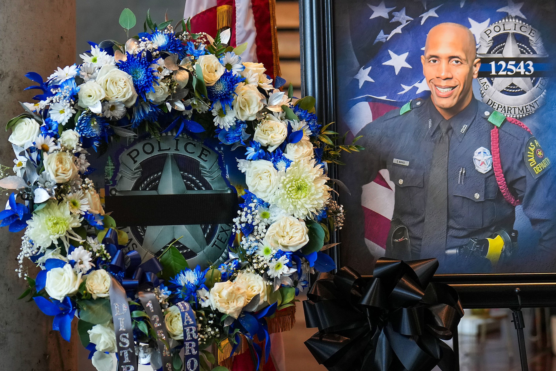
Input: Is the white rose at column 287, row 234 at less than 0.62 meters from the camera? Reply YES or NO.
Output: NO
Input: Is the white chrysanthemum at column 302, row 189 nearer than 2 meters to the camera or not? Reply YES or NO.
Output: YES
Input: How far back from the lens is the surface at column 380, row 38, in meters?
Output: 1.38 meters
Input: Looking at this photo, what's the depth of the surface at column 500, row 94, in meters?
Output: 1.38 meters
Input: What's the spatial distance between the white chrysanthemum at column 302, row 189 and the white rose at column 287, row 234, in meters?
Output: 0.08 meters
